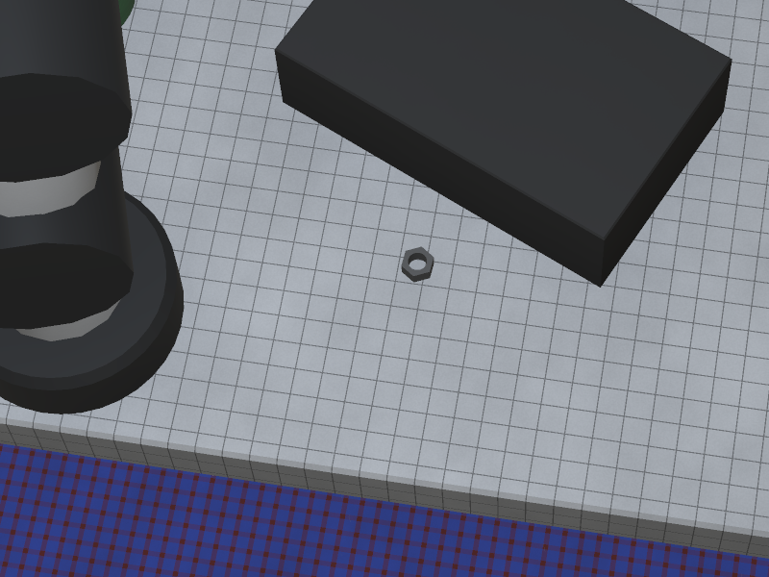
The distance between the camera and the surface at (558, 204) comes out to 1083 millimeters.
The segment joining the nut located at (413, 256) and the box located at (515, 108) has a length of 80 millimeters.
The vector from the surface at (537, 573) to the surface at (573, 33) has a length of 955 millimeters.
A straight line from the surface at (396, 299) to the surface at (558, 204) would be 89 millimeters long.
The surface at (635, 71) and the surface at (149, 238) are 222 millimeters apart.
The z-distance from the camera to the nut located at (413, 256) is 1125 millimeters.
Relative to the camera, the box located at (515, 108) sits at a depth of 1103 millimeters.
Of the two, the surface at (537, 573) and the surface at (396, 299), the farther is the surface at (537, 573).
